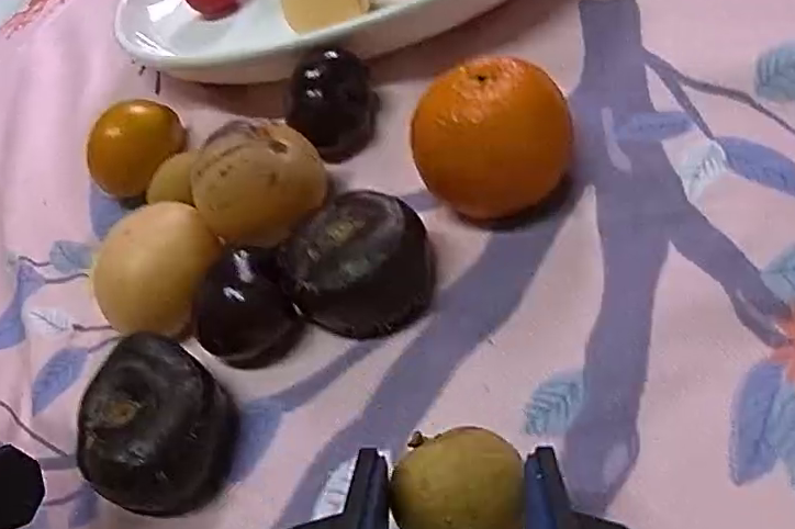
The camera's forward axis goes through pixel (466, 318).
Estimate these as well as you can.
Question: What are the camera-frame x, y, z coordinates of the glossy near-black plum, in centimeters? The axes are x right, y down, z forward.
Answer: [-5.5, 0.2, 17.1]

